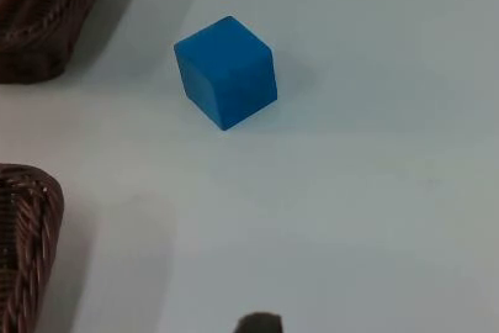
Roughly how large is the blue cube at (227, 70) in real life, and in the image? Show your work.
Physical size ≈ 6.7 cm
Edge pixels: (205, 28), (251, 114)
Size in the image = √((251 − 205)² + (114 − 28)²) = 98 px
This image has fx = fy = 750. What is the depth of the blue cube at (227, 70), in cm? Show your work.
Distance = focal length × physical size / size in the image = 750 × 6.7 / 98 = 51.3 cm
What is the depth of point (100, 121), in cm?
53.9
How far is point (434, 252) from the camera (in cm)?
45.2
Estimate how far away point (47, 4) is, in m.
0.606
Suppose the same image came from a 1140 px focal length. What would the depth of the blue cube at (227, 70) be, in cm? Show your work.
Distance = focal length × physical size / size in the image = 1140 × 6.7 / 98 = 77.9 cm
